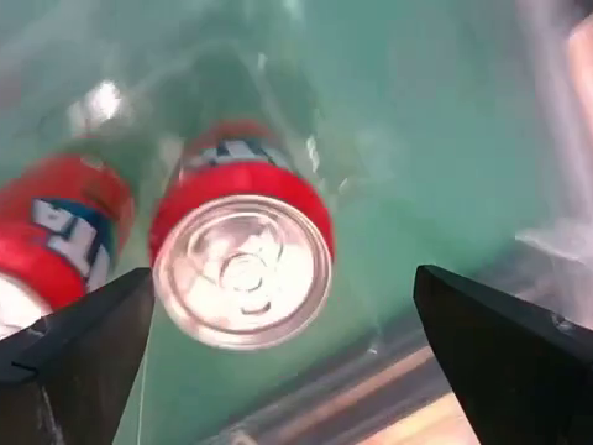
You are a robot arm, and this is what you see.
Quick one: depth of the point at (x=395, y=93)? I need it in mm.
The point at (x=395, y=93) sits about 248 mm away.
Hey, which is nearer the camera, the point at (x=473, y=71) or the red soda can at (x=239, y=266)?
Should be the red soda can at (x=239, y=266).
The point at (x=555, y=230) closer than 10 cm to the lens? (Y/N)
N.
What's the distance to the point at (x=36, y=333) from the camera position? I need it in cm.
It's roughly 6.5 cm from the lens.
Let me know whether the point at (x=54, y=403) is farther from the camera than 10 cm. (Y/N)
N.
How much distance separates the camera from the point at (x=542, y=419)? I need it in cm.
The point at (x=542, y=419) sits about 7.4 cm away.
